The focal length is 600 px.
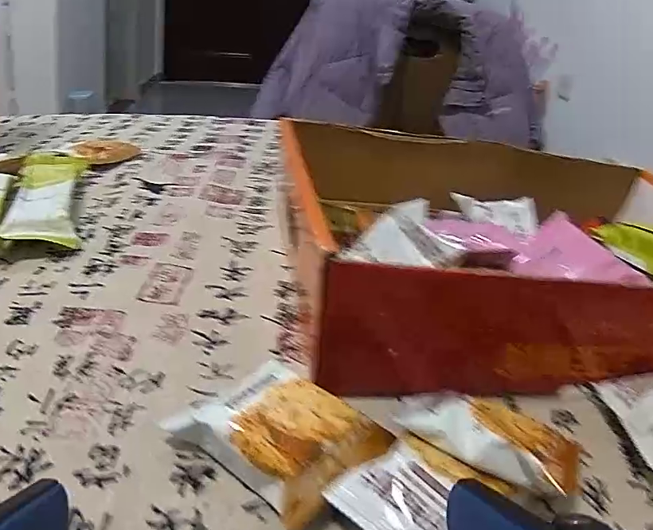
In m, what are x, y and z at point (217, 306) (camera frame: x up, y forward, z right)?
(-0.023, 0.324, -0.060)

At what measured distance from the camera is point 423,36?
1215 mm

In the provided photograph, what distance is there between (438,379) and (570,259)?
13.8 cm

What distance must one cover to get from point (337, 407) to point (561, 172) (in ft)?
1.146

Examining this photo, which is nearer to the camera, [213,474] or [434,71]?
[213,474]

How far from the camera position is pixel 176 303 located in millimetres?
321

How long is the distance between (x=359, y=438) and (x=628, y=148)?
1.601 m

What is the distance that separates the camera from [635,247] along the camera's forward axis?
0.360 metres

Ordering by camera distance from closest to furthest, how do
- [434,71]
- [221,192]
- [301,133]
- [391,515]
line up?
1. [391,515]
2. [301,133]
3. [221,192]
4. [434,71]

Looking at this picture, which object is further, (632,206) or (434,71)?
(434,71)

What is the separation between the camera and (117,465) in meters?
0.211

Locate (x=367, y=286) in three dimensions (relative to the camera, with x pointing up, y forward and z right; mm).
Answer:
(-8, 239, 16)

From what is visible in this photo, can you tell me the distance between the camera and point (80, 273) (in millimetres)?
338

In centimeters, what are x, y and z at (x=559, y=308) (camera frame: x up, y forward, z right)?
(-1.7, 25.5, 10.6)

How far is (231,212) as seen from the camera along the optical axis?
17.45 inches

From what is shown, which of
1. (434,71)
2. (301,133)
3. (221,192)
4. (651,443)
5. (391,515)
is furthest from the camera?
(434,71)

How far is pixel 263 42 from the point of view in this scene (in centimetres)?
457.0

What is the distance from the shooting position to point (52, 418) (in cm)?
22.7

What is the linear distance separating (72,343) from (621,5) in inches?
71.01

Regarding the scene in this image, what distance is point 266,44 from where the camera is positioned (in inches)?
180.31

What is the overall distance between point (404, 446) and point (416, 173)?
11.58 inches

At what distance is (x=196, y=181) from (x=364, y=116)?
2.601 ft

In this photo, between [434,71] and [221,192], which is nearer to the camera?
[221,192]
